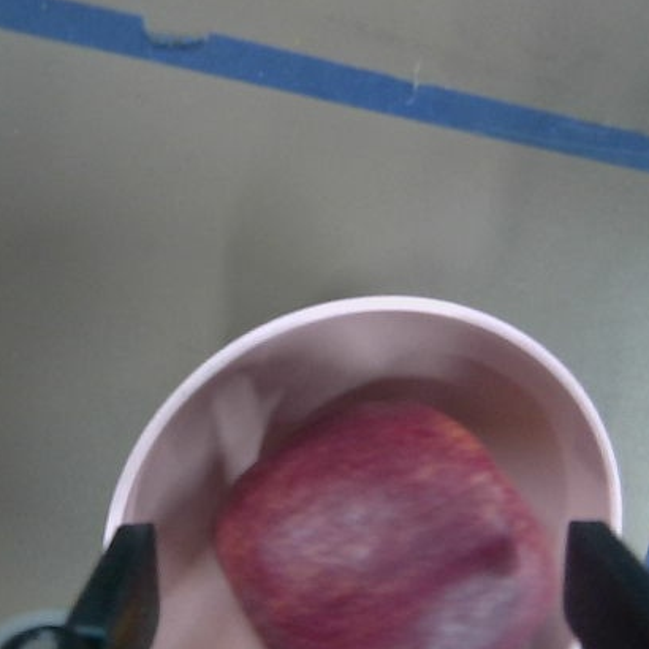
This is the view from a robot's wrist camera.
(1) how far left-right is the bowl at pixel 448,356 relative to the hand
1) 24 mm right 2) 24 mm left
Solution: 1
(2) What left/right and up/down correction puts the apple at pixel 390,567 dead ahead of the jaws? A rough figure will do.
Solution: 7 mm right / 7 mm down
(3) Am I supposed to move up or down in my camera frame to point at the bowl at pixel 448,356?
1) down 2) up
Solution: 2
(4) Where along the depth axis is the bowl at pixel 448,356, counting from the camera?
1) 190 mm 2) 120 mm
Solution: 1
(5) remaining end effector advance to the apple at pixel 390,567? A rough figure will do.
Solution: 6 mm
